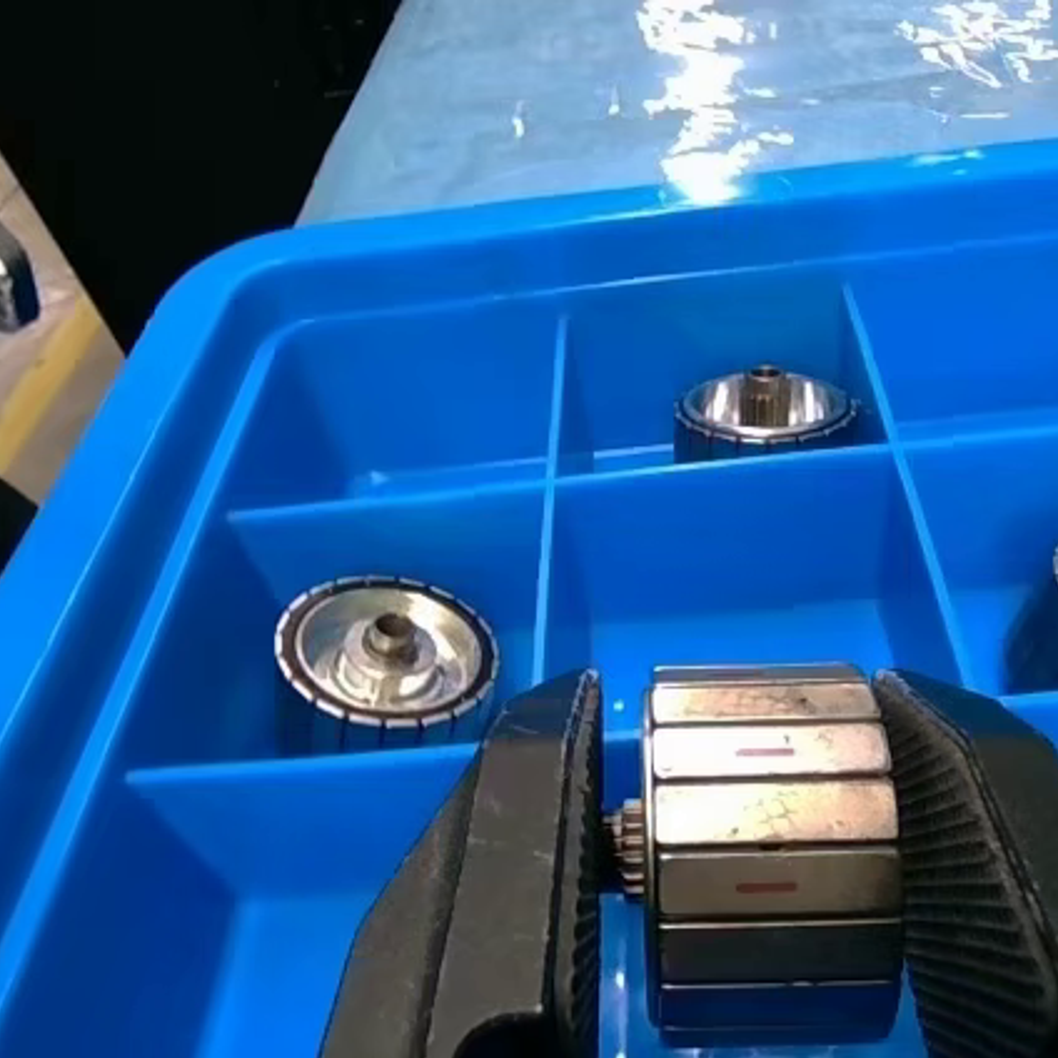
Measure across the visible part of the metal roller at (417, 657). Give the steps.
Real size ≈ 3.1 cm
Edges: (279, 670), (498, 651)
Size in the image = sqrt((498 - 279)^2 + (670 - 651)^2) = 220 px
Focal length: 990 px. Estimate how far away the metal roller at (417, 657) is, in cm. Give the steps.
Depth = focal length * real size / size in the image = 990 * 3.1 / 220 = 13.9 cm
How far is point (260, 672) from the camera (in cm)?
15.1
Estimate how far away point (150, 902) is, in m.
0.119
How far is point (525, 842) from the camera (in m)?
0.070
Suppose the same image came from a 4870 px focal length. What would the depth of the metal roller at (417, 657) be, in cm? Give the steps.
Depth = focal length * real size / size in the image = 4870 * 3.1 / 220 = 68.6 cm
